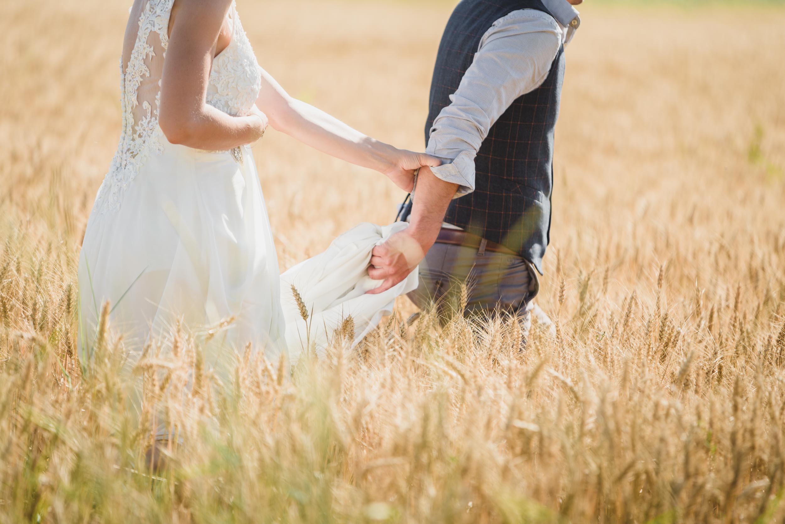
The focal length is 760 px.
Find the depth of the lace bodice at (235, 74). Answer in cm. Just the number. 146.4
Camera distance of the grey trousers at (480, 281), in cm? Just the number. 183.4
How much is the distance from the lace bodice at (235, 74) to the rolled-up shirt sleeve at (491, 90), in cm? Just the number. 53.8
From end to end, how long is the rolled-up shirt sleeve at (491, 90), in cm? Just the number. 41.9
